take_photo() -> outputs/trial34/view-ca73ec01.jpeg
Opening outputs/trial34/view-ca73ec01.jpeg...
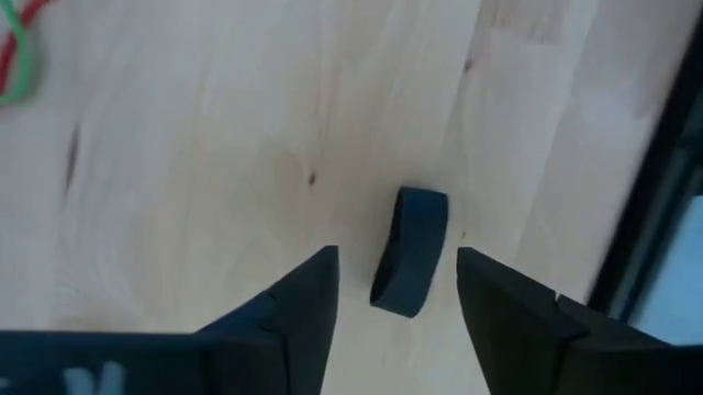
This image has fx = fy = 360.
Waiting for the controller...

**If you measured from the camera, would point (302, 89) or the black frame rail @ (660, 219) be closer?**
Point (302, 89).

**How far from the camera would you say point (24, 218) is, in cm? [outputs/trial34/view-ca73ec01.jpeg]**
13.4 cm.

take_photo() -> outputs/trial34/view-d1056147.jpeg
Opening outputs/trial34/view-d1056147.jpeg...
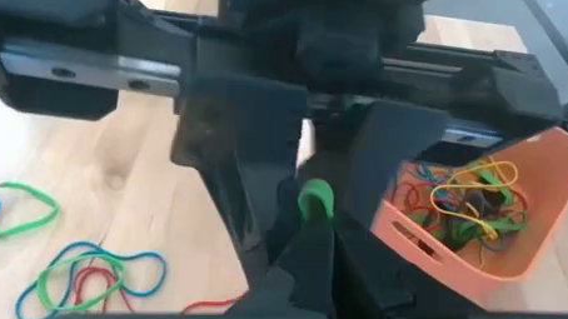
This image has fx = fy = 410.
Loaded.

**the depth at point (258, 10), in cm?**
12.0 cm.

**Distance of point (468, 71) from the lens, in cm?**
14.2 cm.

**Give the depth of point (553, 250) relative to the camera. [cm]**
39.2 cm.

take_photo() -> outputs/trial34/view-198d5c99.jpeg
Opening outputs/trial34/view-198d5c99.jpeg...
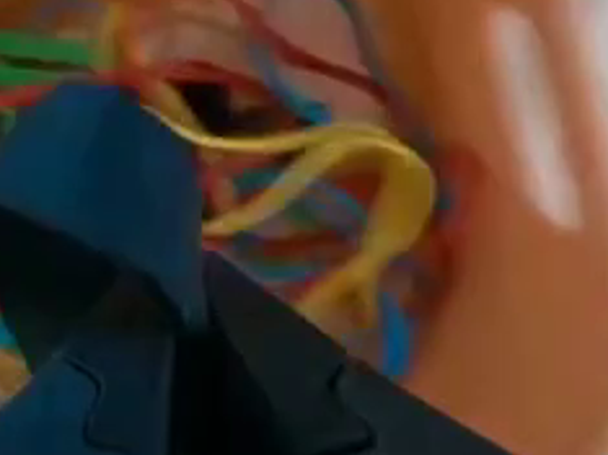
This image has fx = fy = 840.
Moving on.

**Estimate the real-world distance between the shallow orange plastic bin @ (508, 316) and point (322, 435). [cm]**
16.1 cm.

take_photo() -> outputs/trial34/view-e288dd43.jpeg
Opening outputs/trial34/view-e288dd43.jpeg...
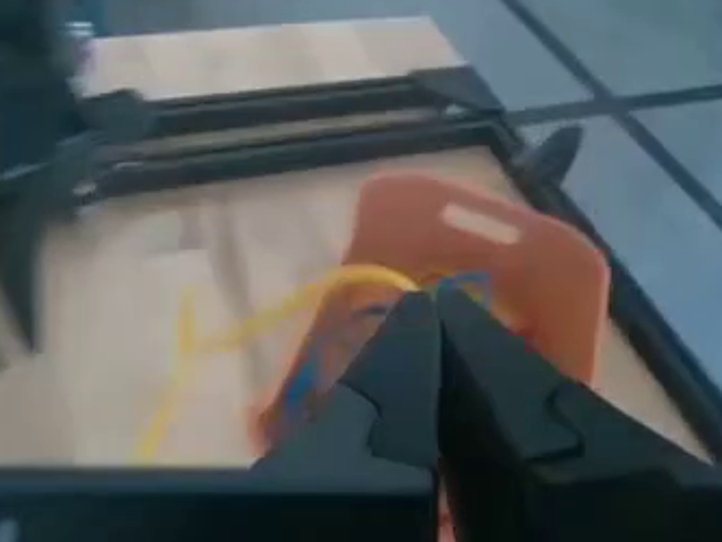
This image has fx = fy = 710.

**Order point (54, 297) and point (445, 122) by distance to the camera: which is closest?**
Point (54, 297).

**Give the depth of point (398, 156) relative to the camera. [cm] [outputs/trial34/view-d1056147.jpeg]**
12.3 cm.

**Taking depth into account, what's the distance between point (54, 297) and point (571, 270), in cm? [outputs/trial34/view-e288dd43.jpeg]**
29.9 cm.

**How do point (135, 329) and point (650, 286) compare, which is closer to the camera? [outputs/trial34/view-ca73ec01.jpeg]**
Point (135, 329).

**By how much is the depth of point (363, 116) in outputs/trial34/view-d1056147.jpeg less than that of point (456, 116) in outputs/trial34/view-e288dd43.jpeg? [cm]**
42.9 cm.

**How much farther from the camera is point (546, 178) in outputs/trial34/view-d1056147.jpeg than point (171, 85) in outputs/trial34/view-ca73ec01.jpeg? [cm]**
27.8 cm.

